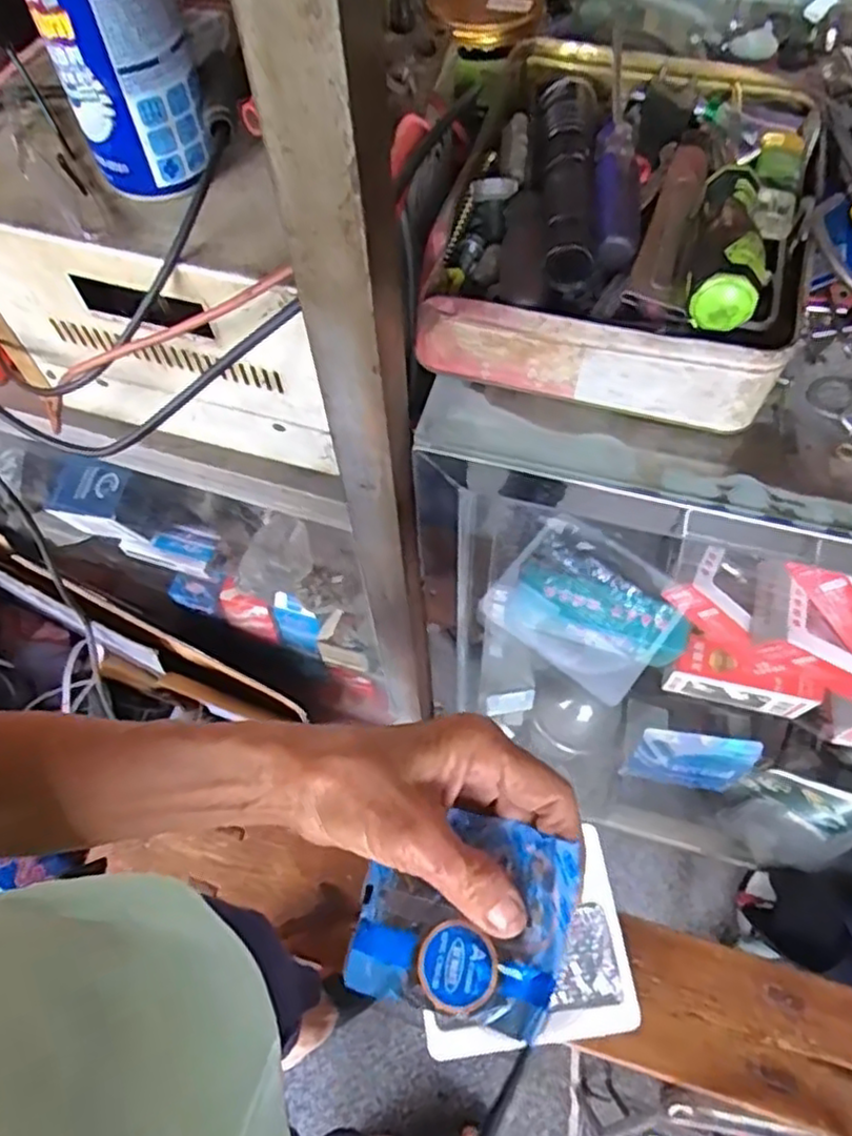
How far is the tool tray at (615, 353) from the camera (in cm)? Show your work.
Endpoints: (420, 300), (780, 376)
Physical size ≈ 21.9 cm
Apparent size = sqrt((780 - 420)^2 + (376 - 300)^2) = 368 px
Focal length ≈ 700 px
Depth = focal length * physical size / apparent size = 700 * 21.9 / 368 = 41.7 cm
